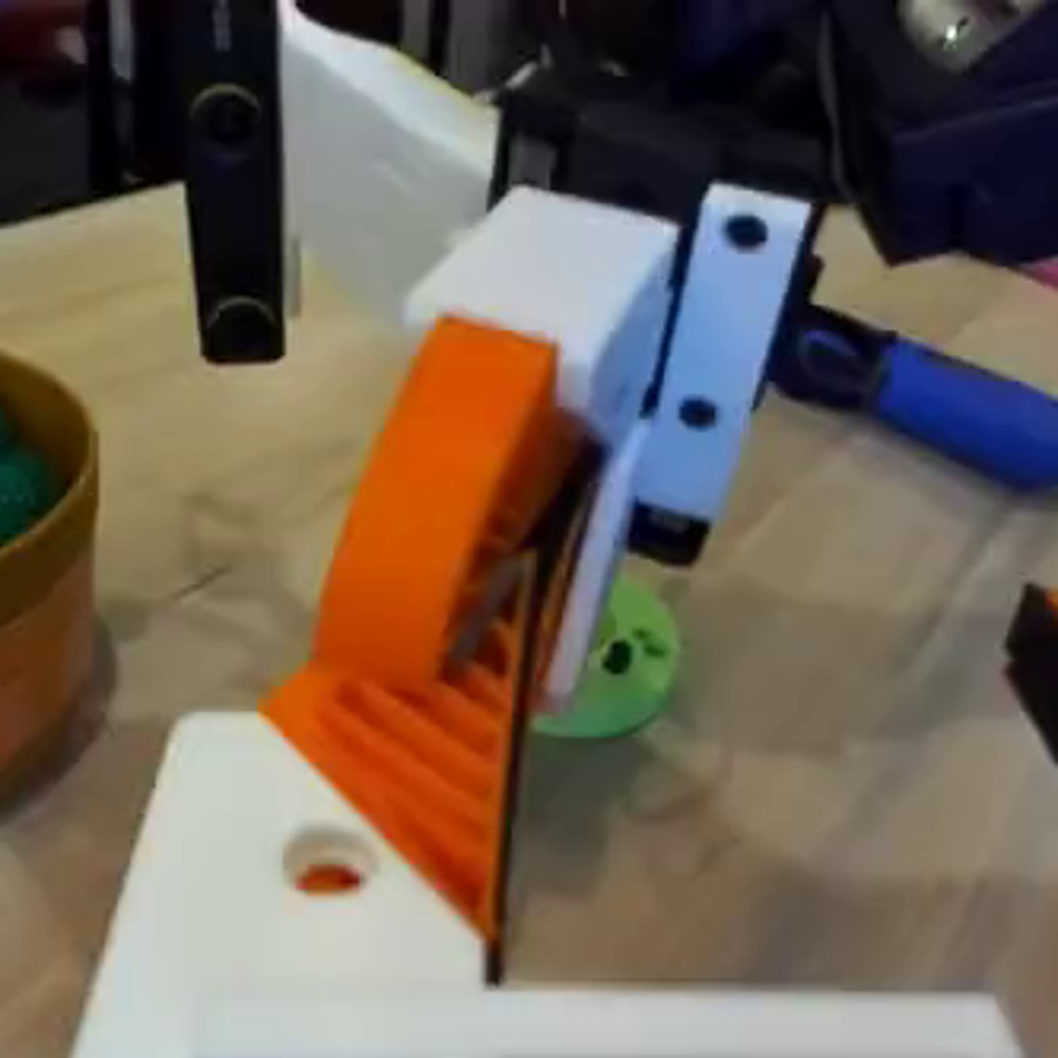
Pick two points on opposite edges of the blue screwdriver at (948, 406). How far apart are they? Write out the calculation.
True size ≈ 4.4 cm
Edges: (933, 445), (966, 363)
Size in the image = √((966 − 933)² + (445 − 363)²) = 88 px
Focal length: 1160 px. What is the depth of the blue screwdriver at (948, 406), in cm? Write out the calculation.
Distance = focal length × true size / size in the image = 1160 × 4.4 / 88 = 58.0 cm
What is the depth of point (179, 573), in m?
0.440
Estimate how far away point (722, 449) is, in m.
0.233
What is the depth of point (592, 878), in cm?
35.3
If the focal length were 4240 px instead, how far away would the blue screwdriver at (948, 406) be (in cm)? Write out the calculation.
Distance = focal length × true size / size in the image = 4240 × 4.4 / 88 = 212.0 cm
